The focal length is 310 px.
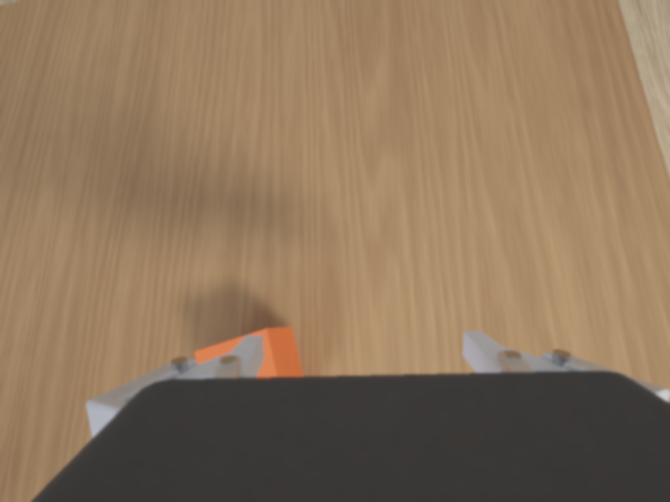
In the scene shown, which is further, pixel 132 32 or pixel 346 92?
pixel 132 32

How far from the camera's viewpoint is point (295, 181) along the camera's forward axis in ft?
0.867

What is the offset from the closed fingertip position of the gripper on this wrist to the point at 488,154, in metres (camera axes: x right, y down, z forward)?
(0.109, -0.111, 0.121)

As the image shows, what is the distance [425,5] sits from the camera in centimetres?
28.0

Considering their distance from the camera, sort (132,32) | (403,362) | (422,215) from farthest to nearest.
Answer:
(132,32), (422,215), (403,362)

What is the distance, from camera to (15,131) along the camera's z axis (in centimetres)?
34.1

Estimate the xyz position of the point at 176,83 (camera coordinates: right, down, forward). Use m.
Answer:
(-0.162, -0.172, 0.314)

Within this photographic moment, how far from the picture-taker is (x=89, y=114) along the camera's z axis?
32.6cm

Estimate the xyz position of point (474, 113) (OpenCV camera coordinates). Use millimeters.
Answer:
(113, -112, 249)

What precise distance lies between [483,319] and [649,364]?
98 millimetres

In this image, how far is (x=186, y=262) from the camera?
266 mm

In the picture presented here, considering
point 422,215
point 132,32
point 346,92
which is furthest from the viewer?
point 132,32

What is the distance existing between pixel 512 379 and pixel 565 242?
0.664 feet

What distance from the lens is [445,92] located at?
0.258m

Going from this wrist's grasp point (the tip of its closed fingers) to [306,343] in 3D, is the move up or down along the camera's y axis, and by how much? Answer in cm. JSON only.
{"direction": "down", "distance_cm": 3.3}

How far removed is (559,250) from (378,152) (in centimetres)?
15.1

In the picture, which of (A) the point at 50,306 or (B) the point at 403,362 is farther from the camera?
(A) the point at 50,306

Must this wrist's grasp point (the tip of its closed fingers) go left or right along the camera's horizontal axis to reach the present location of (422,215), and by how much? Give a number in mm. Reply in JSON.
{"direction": "right", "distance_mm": 56}

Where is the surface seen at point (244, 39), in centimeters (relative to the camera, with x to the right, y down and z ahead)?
(-9.2, -21.3, 31.0)

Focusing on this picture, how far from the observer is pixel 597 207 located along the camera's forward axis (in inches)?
8.54

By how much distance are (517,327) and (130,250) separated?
32.2 centimetres

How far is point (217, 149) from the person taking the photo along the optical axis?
11.27 inches

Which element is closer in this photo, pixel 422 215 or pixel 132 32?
pixel 422 215

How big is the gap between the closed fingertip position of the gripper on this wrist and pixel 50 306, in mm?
316

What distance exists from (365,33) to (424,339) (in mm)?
275

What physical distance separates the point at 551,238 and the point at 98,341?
0.369m

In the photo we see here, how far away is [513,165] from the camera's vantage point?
0.234 m
